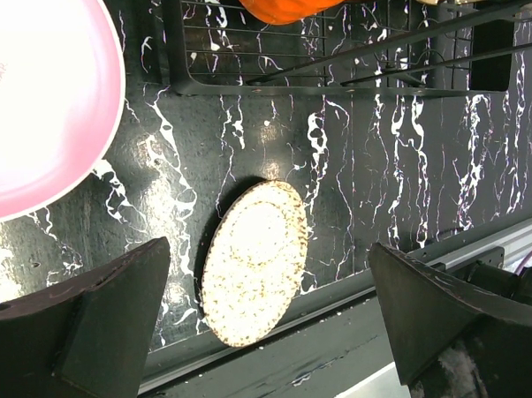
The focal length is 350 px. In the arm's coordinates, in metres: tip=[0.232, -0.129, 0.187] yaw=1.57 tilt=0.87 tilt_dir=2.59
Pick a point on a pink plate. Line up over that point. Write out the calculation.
Pink plate: pixel (57, 61)
Going straight down, the gripper lands at: (164, 198)
Gap right in the image ≈ -0.072 m
Gap up in the image ≈ 0.101 m
Image right, in the arm's axes = (cos(yaw), sin(yaw)) = (cos(1.57), sin(1.57)) = (0.001, 1.000)
Image up, in the arm's axes = (-sin(yaw), cos(yaw)) = (-1.000, 0.001)
Move = gap right × image right + gap up × image up = -0.072 × (0.001, 1.000) + 0.101 × (-1.000, 0.001) = (-0.101, -0.072) m
Target = tip + move = (0.232, -0.129) + (-0.101, -0.072) = (0.131, -0.201) m
Distance to move = √((-0.101)² + (-0.072)²) = 0.124 m
Lined up before moving (within 0.02 m)? 0.124 ≥ 0.02, so no
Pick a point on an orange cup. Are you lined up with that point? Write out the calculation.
Orange cup: pixel (279, 6)
Going straight down, the gripper lands at: (164, 198)
Gap right in the image ≈ 0.070 m
Gap up in the image ≈ 0.147 m
Image right, in the arm's axes = (cos(yaw), sin(yaw)) = (cos(1.57), sin(1.57)) = (0.001, 1.000)
Image up, in the arm's axes = (-sin(yaw), cos(yaw)) = (-1.000, 0.001)
Move = gap right × image right + gap up × image up = 0.070 × (0.001, 1.000) + 0.147 × (-1.000, 0.001) = (-0.147, 0.070) m
Target = tip + move = (0.232, -0.129) + (-0.147, 0.070) = (0.085, -0.059) m
Distance to move = √((-0.147)² + 0.070²) = 0.163 m
Lined up (within 0.02 m)? 0.163 ≥ 0.02, so no
